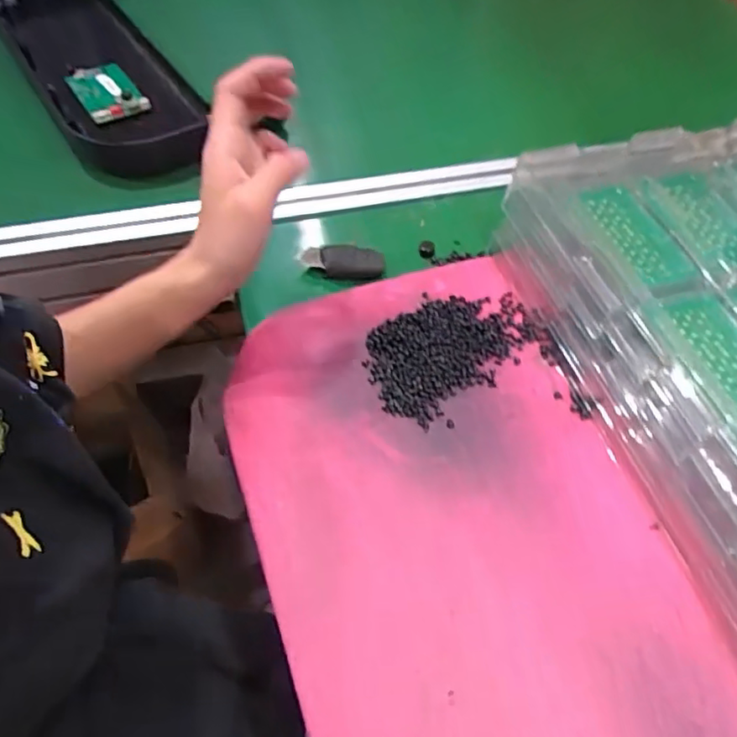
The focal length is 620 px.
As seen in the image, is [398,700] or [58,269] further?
[58,269]

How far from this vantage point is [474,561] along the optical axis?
15.02 inches

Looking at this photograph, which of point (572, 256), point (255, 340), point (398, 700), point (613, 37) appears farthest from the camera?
point (613, 37)

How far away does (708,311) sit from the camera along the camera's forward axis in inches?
16.45

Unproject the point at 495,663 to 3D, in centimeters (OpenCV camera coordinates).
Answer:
(7.2, 16.7, 34.9)

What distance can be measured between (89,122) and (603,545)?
0.658 m

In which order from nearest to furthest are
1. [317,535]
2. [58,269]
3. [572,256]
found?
[317,535] → [572,256] → [58,269]

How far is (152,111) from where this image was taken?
2.265 ft

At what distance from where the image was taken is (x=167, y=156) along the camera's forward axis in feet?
2.012

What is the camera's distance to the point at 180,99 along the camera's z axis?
27.42 inches

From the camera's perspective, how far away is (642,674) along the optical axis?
1.147 ft

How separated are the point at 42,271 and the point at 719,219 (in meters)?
0.589

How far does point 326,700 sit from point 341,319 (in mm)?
273

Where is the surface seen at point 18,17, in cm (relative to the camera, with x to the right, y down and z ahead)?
(-47.6, -47.7, 84.0)

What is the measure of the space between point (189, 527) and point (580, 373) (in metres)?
0.818

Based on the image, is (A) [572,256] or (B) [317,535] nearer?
(B) [317,535]

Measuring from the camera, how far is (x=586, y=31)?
1.196m

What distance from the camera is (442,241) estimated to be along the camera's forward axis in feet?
1.827

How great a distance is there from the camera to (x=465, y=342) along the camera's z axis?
477 mm

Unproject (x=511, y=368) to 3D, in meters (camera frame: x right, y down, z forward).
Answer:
(0.109, 0.000, 0.472)

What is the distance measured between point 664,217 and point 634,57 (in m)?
0.948

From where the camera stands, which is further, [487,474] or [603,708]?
[487,474]

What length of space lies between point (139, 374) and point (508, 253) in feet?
2.993
